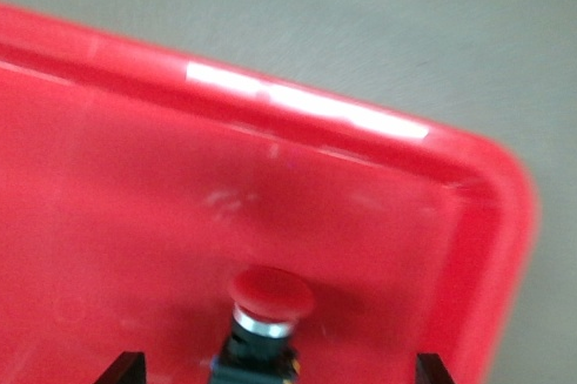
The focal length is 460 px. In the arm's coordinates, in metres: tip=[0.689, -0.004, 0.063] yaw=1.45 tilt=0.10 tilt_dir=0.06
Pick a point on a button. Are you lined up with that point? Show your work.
Button: pixel (256, 355)
Spot straight below the gripper: (285, 310)
Offset right in the picture ≈ -0.013 m
Offset up in the picture ≈ -0.020 m
Picture right, in the arm's axes = (cos(yaw), sin(yaw)) = (cos(1.45), sin(1.45)) = (0.121, 0.993)
Picture up, in the arm's axes = (-sin(yaw), cos(yaw)) = (-0.993, 0.121)
Move = offset right * picture right + offset up * picture up = -0.013 * (0.121, 0.993) + (-0.020) * (-0.993, 0.121) = (0.018, -0.015) m
Target = tip + move = (0.689, -0.004) + (0.018, -0.015) = (0.707, -0.019) m
Distance to move = sqrt(0.018^2 + (-0.015)^2) = 0.023 m
Lined up (within 0.02 m)? 0.023 >= 0.02, so no
